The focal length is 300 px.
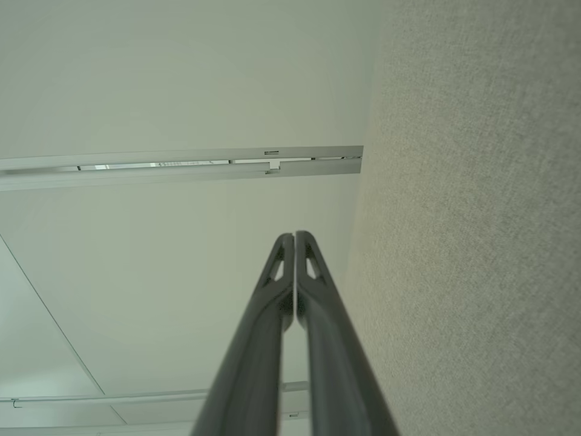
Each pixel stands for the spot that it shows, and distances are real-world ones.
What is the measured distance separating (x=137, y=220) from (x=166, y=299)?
11.30 inches

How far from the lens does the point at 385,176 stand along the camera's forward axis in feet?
1.016

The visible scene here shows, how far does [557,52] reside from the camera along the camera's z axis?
0.126 meters

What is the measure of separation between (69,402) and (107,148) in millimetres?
1084

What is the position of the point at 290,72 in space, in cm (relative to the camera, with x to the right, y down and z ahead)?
(0.0, -31.5, 64.4)

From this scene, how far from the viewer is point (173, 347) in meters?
1.024

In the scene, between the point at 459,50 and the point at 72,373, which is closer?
the point at 459,50

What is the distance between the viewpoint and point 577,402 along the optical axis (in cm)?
12.4

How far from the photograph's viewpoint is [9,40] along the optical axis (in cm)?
55.5

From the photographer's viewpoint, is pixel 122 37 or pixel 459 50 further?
pixel 122 37

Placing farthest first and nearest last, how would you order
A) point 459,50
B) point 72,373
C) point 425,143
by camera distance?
point 72,373 → point 425,143 → point 459,50

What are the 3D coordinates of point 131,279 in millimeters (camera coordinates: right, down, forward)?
(-470, 182, 860)

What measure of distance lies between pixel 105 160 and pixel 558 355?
0.816 metres

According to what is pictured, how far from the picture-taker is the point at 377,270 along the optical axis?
0.338m

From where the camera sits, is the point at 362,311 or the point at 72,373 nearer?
the point at 362,311

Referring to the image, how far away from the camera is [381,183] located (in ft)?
1.051

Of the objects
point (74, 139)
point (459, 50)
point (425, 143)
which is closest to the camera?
point (459, 50)

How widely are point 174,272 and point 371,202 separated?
2.305ft

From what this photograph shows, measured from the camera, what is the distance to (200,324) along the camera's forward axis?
3.240 feet

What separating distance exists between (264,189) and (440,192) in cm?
59.3

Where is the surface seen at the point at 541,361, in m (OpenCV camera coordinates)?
(0.120, 0.069, 0.139)

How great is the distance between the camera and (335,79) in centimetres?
65.8

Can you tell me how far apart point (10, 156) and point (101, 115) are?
26.2 centimetres
